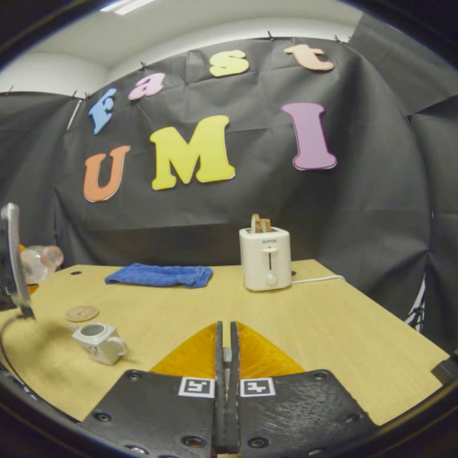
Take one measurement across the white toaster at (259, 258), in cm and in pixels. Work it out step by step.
Physical size ~ 12.8 cm
Edge pixels: (241, 260), (290, 257)
Size in pixels = sqrt((290 - 241)**2 + (260 - 257)**2) = 49 px
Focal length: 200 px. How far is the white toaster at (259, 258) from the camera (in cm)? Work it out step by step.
Depth = focal length * physical size / size in pixels = 200 * 12.8 / 49 = 52.2 cm
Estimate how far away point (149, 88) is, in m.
0.792
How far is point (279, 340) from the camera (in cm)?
28.6
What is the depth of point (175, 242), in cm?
80.6
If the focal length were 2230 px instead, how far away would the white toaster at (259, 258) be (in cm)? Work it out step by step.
Depth = focal length * physical size / size in pixels = 2230 * 12.8 / 49 = 582.5 cm
